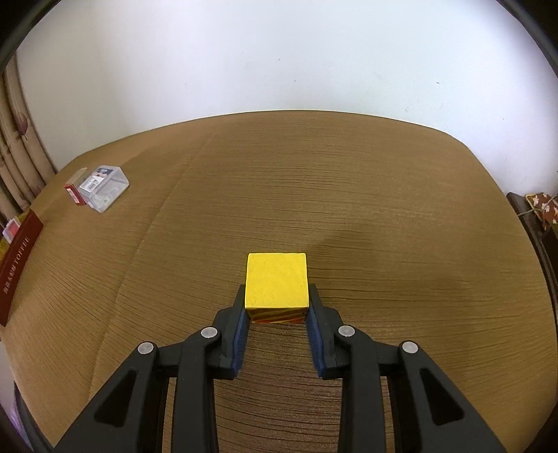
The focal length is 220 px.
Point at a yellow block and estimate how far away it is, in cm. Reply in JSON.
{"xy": [276, 296], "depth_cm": 9.6}
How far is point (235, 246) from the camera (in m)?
0.16
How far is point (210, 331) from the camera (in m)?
0.08
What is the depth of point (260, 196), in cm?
19.0
